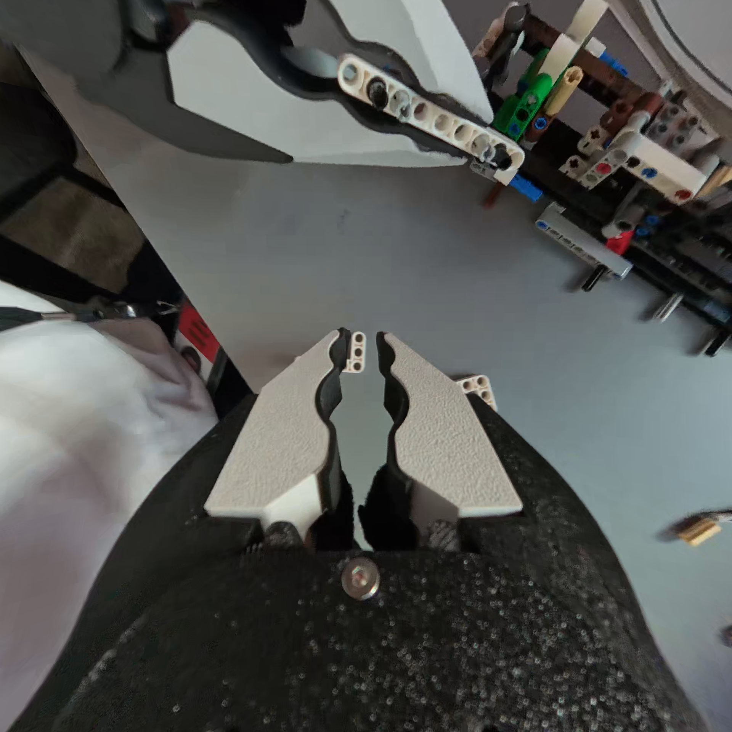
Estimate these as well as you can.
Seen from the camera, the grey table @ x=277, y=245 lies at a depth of 7 inches.
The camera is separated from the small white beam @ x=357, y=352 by 7 inches.
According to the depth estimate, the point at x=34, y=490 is 7 inches from the camera.
